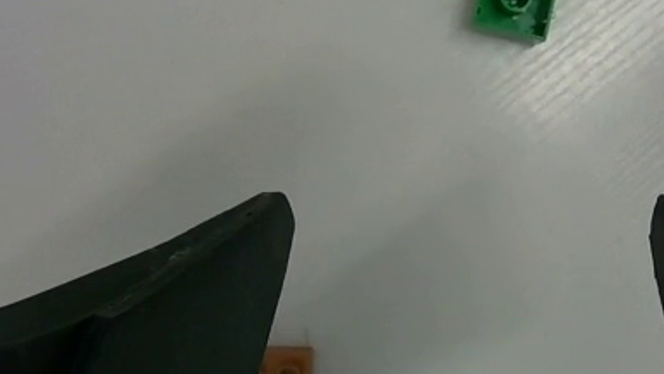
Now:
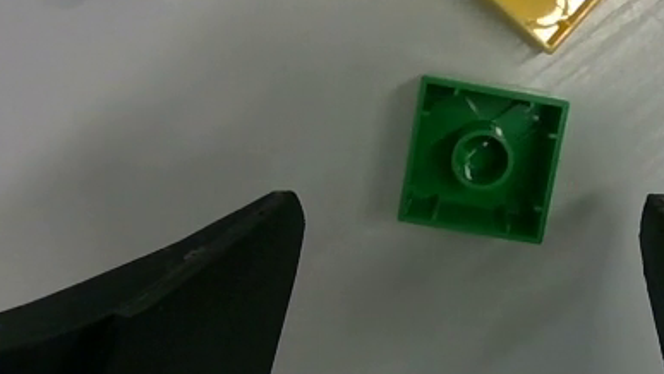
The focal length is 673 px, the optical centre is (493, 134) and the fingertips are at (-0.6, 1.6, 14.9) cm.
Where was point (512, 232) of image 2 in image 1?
[531, 32]
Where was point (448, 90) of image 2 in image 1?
out of view
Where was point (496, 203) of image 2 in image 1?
[523, 20]
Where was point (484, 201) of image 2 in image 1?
[517, 18]
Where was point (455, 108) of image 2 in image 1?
out of view
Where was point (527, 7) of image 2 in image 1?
out of view
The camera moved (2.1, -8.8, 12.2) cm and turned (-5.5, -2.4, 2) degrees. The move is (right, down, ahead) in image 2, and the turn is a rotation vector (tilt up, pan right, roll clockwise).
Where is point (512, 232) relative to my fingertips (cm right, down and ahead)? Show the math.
Same point in image 1: (531, 32)
Lens distortion: small
With the camera's turn undone = (531, 32) rotated by (5.5, 2.4, -2) degrees = (556, -38)
Shift in y = -38 - 232 = -270 px
Pixels from centre = -38 - 134 = -172 px
Depth = (focal length * move down - pixels from centre * move ahead) / shift = (673 * (-8.8) - (-172) * 12.2) / (-270) = (-5922.4 - (-2098.4)) / (-270) = -3824 / (-270) = 14.2 cm
Right of the camera = (x - centre x) * depth / focal length = (512 - 493) * 14.2 / 673 = 0.4 cm
Down from the camera = (y - centre y) * depth / focal length = (232 - 134) * 14.2 / 673 = 2.1 cm
From the fingertips = (right, down, depth) - fingertips = (0.4, 2.1, 14.2) - (-0.6, 1.6, 14.9) = (1.0, 0.5, -0.7) cm
Between the fingers? yes
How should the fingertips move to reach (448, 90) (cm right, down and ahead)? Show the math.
Same point in image 1: out of view, so can't triangulate
Estimated depth: about 14.5 cm
Right of the camera = (x - centre x) * depth / focal length = (448 - 493) * 14.5 / 673 = -1.0 cm
Down from the camera = (y - centre y) * depth / focal length = (90 - 134) * 14.5 / 673 = -0.9 cm
From the fingertips = (right, down, depth) - fingertips = (-1.0, -0.9, 14.5) - (-0.6, 1.6, 14.9) = (-0.4, -2.5, -0.4) cm
Between the fingers? no
